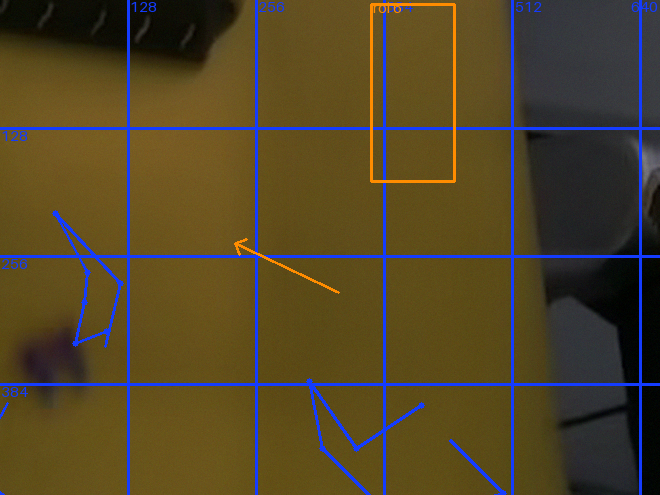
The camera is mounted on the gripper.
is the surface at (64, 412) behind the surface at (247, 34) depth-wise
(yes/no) no
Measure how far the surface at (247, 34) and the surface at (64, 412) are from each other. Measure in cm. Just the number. 14.3
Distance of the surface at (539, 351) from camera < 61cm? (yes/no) yes
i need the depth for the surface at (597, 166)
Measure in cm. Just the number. 56.5
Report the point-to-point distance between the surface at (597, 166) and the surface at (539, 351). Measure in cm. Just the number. 27.5
